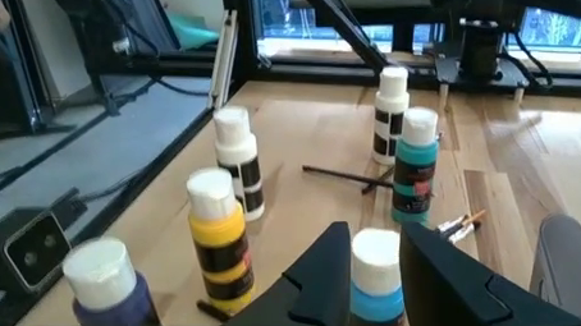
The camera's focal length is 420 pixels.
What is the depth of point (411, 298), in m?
0.091
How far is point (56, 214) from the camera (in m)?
0.308
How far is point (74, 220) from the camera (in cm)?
32.9
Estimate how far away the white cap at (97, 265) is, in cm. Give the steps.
Physical size ≈ 3.3 cm
Endpoints: (88, 241), (112, 306)
Size in the image = √((112 - 88)² + (306 - 241)²) = 69 px
Distance from the camera = focal length × physical size / size in the image = 420 × 3.3 / 69 = 20.1 cm
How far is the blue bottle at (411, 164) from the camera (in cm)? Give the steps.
Physical size ≈ 3.2 cm
Endpoints: (395, 163), (434, 167)
Size in the image = √((434 - 395)² + (167 - 163)²) = 39 px
Distance from the camera = focal length × physical size / size in the image = 420 × 3.2 / 39 = 34.5 cm
